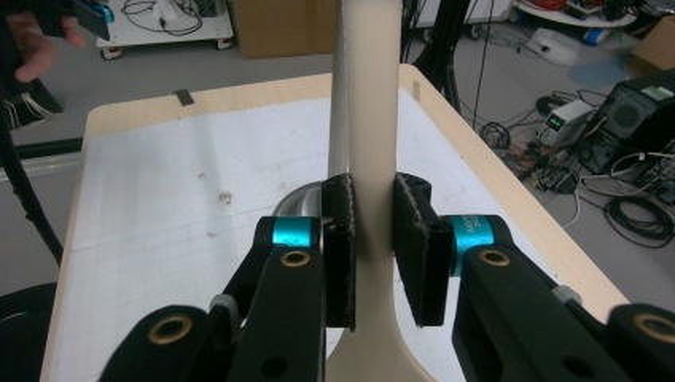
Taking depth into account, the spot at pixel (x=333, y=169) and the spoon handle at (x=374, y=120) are 232 mm apart.
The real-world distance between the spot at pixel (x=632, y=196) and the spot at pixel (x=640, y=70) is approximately 1268 mm.
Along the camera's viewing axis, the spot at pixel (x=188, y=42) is 1939 mm out.
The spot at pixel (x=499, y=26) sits 2475 mm from the camera.
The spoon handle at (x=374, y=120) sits 95 mm from the camera.
